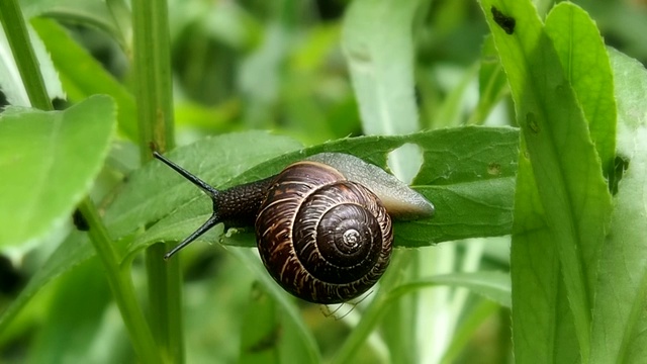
[request] what is distance of the spot at pixel (560, 206) to the camera
Measure in millimeters.
[reply] About 171 millimetres.
[request] what is distance of the large green leaf located at (443, 184) to the camera
Measure in millimeters.
[reply] About 189 millimetres.
[request] what is distance of the spot at pixel (560, 57) to the camera
Measure in millimeters.
[reply] About 169 millimetres.
[request] what is distance of the spot at pixel (639, 167) to the camera
Measure in millimeters.
[reply] About 172 millimetres.
[request] what is distance of the spot at pixel (156, 113) to the camera
Measure in millimeters.
[reply] About 200 millimetres.
